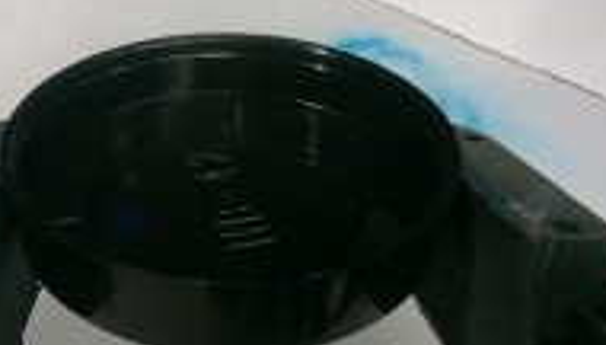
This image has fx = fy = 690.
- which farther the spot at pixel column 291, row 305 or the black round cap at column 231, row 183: black round cap at column 231, row 183
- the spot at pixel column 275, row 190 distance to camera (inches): 4.1
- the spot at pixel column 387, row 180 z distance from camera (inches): 4.1
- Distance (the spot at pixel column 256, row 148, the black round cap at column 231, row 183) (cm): 0.8
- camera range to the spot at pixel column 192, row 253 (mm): 97
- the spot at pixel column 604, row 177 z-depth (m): 0.159
